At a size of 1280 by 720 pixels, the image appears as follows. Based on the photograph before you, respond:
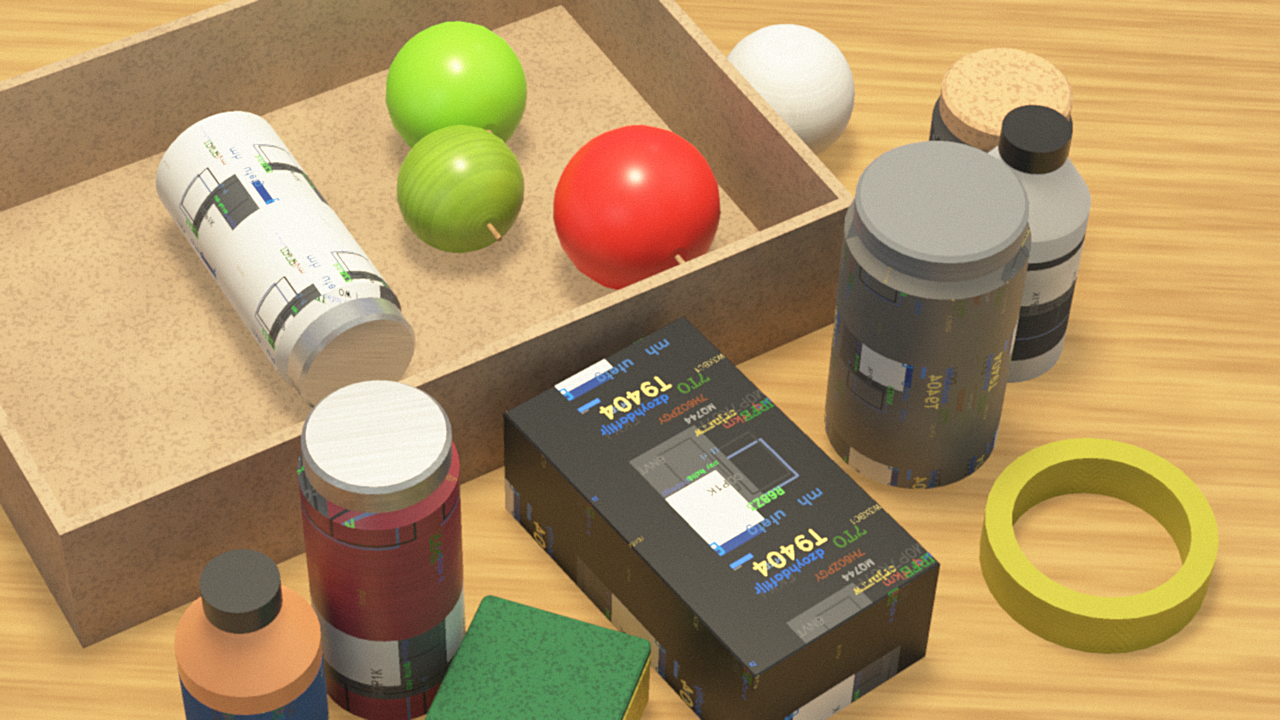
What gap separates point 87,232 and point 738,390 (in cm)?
34.0

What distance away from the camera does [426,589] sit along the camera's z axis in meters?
1.088

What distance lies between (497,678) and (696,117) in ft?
1.145

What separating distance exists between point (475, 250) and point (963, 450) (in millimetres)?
252

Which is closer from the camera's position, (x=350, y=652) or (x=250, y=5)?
(x=350, y=652)

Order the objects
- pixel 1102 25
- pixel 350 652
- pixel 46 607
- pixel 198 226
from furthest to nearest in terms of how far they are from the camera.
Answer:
pixel 1102 25 > pixel 198 226 > pixel 46 607 > pixel 350 652

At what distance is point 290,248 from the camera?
124.1 cm

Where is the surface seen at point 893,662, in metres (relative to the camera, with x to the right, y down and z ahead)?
(0.104, 0.124, 1.162)

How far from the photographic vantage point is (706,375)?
1.196 metres

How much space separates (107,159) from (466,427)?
26.2 centimetres

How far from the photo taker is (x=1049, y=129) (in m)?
1.206

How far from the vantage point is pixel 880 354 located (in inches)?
46.39

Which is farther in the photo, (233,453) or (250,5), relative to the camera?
(250,5)

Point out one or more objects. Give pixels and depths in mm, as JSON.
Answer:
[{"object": "bottle", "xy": [250, 646], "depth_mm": 1055}, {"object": "jar", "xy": [283, 257], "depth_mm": 1239}]

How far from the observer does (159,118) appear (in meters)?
1.353

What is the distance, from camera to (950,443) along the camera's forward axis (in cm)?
121.3

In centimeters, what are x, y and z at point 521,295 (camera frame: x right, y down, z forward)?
(-5.5, -3.0, 131.0)

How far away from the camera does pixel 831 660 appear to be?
112.4cm
